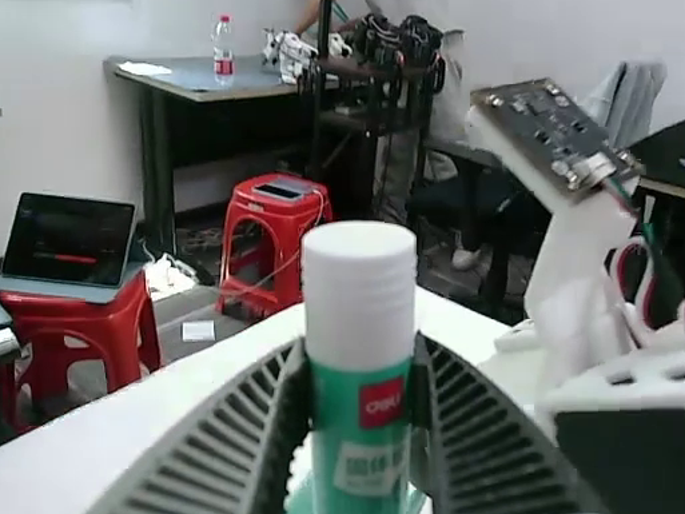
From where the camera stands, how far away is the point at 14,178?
226.7 cm

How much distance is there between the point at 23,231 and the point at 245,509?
170.7 centimetres

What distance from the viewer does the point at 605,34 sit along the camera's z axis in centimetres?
240.1

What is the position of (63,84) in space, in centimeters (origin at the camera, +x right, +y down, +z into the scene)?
(-104.5, -64.7, 228.7)

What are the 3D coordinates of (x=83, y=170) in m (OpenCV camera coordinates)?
(-1.029, -0.346, 2.434)

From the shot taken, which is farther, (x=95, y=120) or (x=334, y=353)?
(x=95, y=120)

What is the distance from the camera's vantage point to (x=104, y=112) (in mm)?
2425

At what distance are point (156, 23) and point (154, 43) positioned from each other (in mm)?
80

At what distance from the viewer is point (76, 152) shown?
2392 mm

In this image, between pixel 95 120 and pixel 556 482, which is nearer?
pixel 556 482

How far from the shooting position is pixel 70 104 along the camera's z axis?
7.623 feet

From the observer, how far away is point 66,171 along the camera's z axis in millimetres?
2387

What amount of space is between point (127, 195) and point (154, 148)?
0.262 m

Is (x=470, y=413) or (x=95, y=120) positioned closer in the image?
(x=470, y=413)

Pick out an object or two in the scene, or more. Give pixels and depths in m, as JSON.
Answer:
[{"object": "upright glue stick", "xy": [358, 315], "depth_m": 0.114}]

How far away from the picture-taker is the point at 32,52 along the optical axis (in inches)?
85.78

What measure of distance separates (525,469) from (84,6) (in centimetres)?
256.4

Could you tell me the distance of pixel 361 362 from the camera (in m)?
0.117
